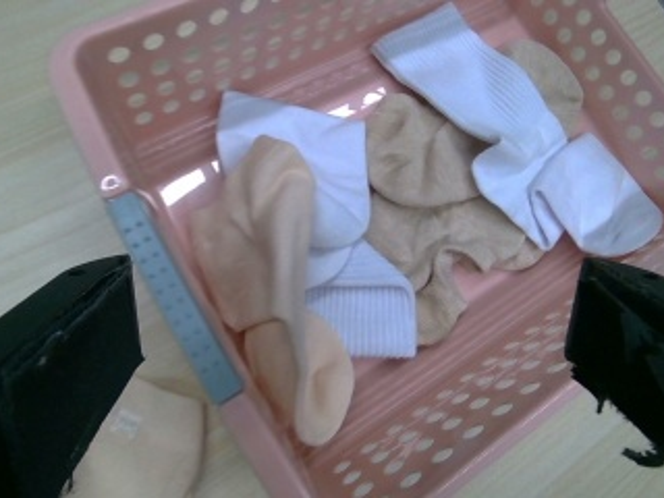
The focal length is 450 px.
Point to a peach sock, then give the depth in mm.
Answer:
(272, 268), 172 mm

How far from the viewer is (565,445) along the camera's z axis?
0.252 metres

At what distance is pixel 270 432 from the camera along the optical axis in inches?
5.77

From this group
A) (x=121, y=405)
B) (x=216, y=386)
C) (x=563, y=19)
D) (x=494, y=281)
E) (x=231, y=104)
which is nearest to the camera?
(x=216, y=386)

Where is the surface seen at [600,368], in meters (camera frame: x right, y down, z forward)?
(0.050, 0.022, 0.086)

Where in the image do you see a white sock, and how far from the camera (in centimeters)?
(517, 135), 26.2 centimeters

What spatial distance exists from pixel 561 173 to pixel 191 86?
212 mm

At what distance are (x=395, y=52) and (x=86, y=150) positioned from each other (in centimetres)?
19.0

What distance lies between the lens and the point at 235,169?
0.704 ft

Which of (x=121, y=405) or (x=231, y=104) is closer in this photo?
(x=121, y=405)

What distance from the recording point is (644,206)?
286mm

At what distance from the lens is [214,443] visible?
0.216 m

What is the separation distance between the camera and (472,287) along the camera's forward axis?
25.9 centimetres

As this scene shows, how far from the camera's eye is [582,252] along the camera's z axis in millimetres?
279

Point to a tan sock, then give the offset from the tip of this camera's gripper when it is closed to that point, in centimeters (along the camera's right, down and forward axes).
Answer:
(432, 198), offset (4.9, -3.5, 13.2)

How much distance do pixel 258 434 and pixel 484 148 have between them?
0.655 feet

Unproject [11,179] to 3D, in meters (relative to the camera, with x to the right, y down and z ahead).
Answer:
(-0.166, -0.036, 0.224)

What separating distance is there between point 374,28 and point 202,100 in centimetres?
11.4

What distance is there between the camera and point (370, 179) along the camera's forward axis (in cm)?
24.9

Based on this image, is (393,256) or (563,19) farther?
(563,19)
